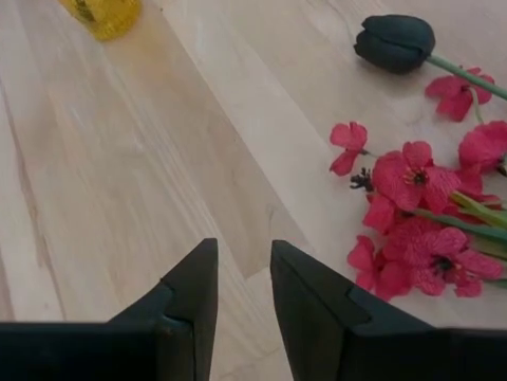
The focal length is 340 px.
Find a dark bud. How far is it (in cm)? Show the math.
Pixel: (395, 40)
Endpoints: (364, 28), (429, 55)
Span in the image = sqrt((429 - 364)^2 + (55 - 28)^2) = 70 px
Physical span: about 4.4 cm
Distance from the camera = focal length * physical span / span in the image = 340 * 4.4 / 70 = 21.4 cm
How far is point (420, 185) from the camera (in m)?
0.171
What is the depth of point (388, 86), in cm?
23.1
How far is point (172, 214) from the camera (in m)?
0.258
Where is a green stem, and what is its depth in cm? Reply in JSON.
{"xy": [437, 61], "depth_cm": 20.9}
